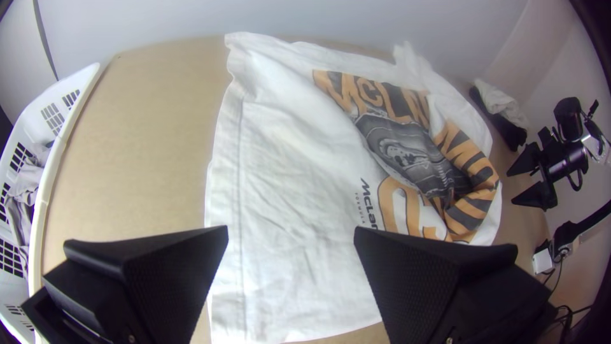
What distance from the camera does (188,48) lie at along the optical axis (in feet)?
1.161

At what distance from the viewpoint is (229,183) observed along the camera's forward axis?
224 mm

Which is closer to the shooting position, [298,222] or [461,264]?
[461,264]

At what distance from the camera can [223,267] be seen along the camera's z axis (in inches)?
7.17

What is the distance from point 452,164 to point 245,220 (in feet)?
1.075

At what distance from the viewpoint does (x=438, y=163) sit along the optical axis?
0.292m

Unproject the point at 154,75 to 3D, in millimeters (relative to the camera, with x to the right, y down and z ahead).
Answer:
(-235, -175, 300)

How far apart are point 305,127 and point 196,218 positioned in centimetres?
16.7

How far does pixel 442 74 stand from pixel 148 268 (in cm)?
82.5

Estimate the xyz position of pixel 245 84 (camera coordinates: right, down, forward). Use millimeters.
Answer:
(-68, -141, 313)

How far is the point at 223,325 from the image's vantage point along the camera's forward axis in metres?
0.155

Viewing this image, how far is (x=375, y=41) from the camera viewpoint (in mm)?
569

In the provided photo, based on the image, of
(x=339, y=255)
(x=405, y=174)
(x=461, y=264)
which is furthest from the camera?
(x=405, y=174)

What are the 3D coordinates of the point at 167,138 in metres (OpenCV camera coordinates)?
(-0.153, -0.047, 0.241)

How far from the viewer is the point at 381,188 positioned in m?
0.231

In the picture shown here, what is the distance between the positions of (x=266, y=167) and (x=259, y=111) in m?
0.089

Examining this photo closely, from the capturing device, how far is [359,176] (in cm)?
24.0

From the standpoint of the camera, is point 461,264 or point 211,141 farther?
point 211,141

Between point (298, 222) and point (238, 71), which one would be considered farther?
point (238, 71)

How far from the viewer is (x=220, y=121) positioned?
26.6 centimetres

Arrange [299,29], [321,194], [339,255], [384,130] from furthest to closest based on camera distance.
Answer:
[299,29] → [384,130] → [321,194] → [339,255]

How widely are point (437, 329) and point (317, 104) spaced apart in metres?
0.275
